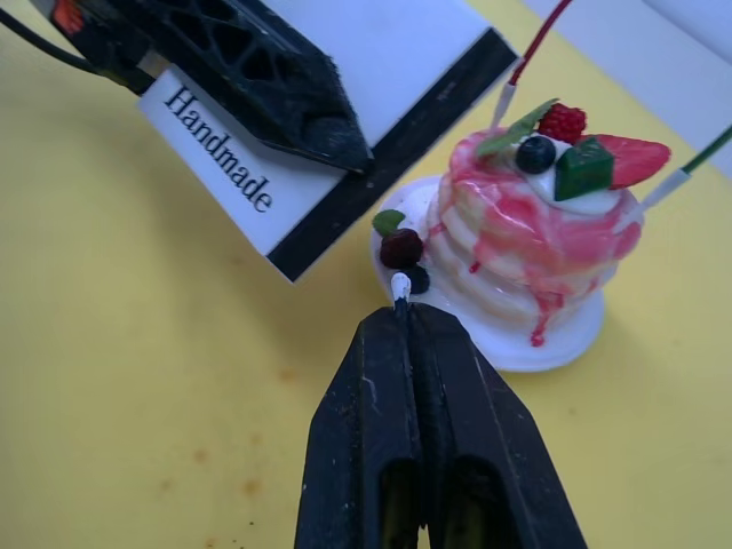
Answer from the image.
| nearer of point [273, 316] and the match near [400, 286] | the match near [400, 286] |
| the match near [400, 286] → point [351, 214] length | 23 mm |
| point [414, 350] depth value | 79 mm |
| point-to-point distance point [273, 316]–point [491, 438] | 150 mm |
